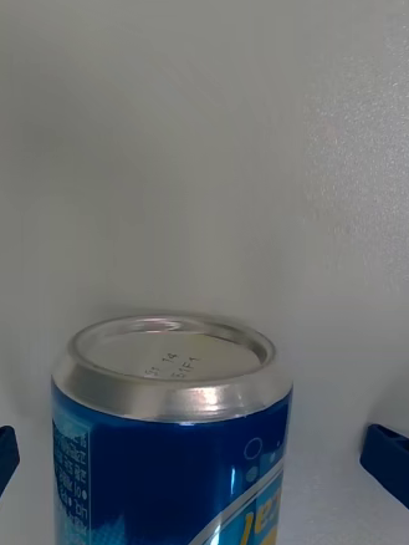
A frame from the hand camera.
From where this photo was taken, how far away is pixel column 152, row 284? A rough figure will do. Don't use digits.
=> thirteen centimetres
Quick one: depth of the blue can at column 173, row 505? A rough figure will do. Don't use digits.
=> nine centimetres
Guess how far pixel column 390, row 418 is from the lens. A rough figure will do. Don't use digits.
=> thirteen centimetres
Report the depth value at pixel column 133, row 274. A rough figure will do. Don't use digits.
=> thirteen centimetres
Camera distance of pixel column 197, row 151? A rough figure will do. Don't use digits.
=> thirteen centimetres
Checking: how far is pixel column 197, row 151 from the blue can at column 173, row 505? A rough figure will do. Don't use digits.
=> eight centimetres
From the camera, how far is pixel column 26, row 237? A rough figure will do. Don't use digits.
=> fourteen centimetres
